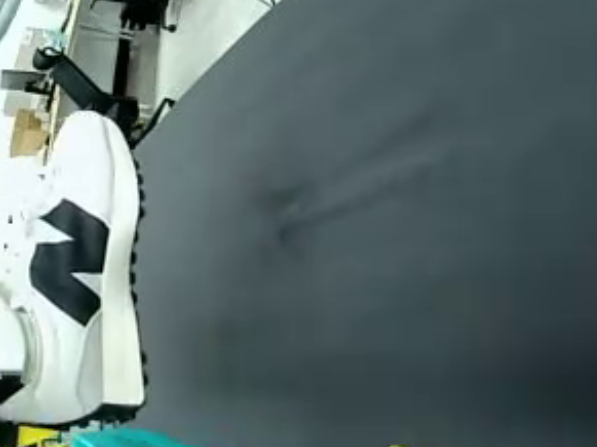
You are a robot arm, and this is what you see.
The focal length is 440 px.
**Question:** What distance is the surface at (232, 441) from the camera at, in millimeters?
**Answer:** Approximately 560 mm.

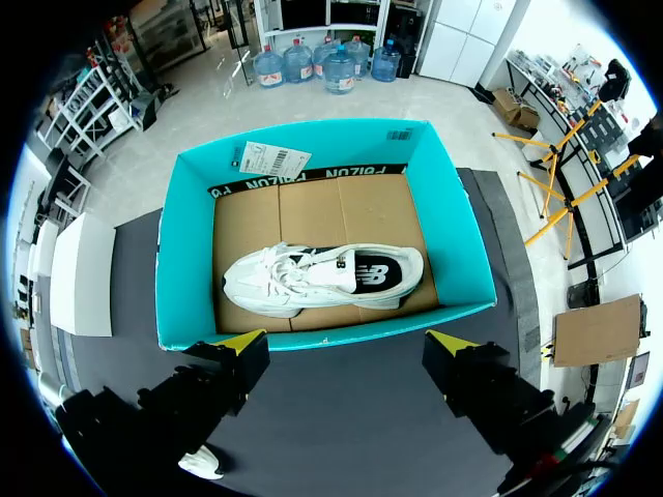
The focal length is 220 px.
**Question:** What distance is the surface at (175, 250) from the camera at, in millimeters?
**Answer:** Approximately 234 mm.

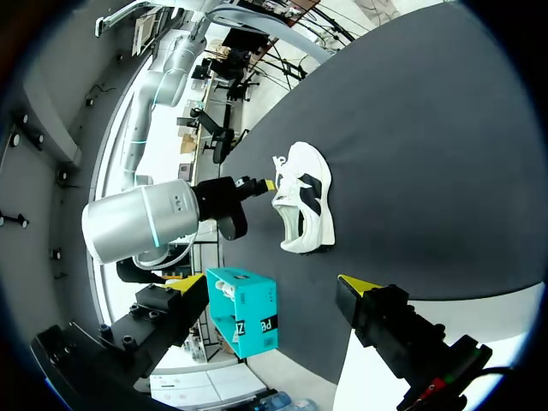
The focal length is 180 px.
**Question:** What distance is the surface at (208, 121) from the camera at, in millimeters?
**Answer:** Approximately 2340 mm.

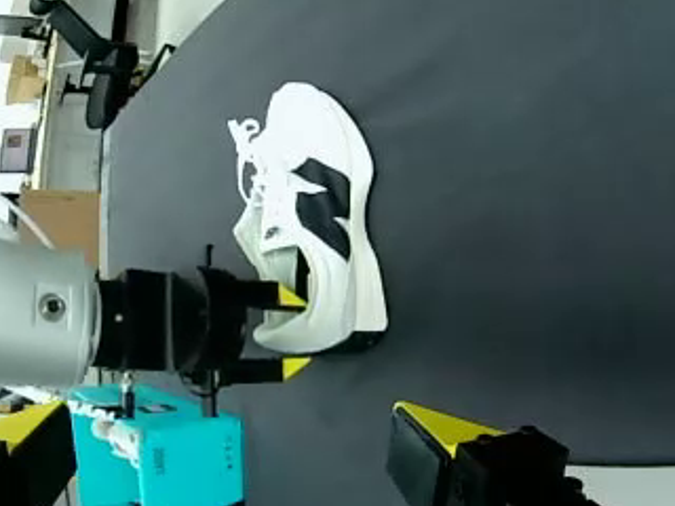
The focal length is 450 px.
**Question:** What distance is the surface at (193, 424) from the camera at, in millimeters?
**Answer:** Approximately 540 mm.

